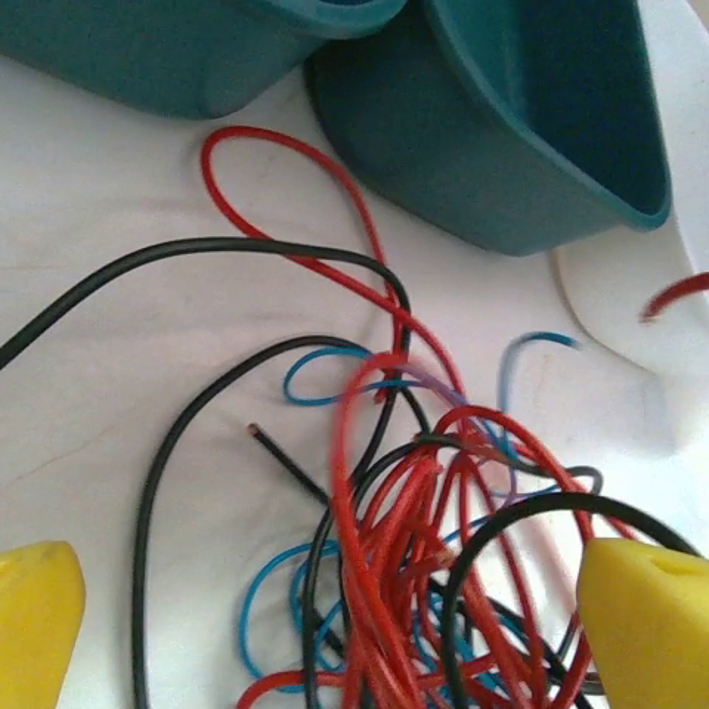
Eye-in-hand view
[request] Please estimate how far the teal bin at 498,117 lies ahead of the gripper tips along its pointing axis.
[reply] Around 0.108m to go.
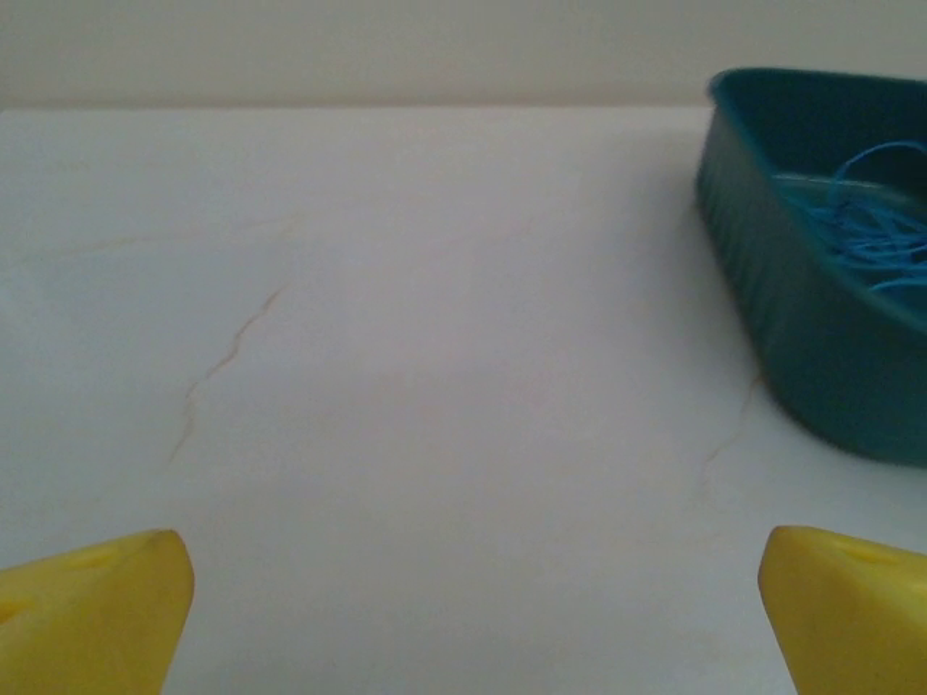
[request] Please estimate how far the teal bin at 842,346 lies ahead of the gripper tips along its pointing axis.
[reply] Around 0.094m to go.
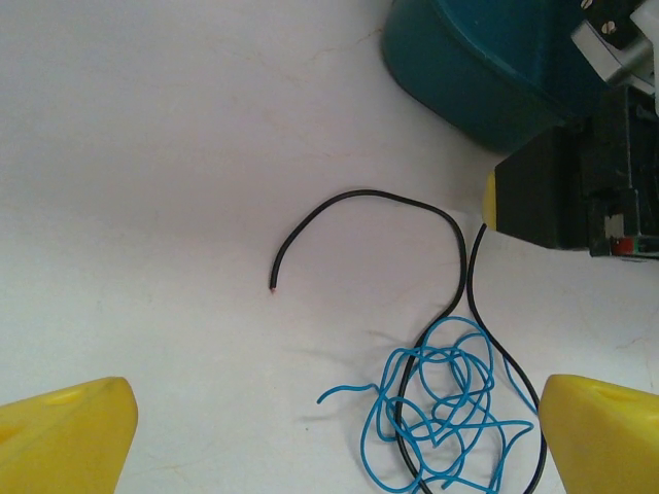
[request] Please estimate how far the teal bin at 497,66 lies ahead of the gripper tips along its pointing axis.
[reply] Around 0.168m to go.
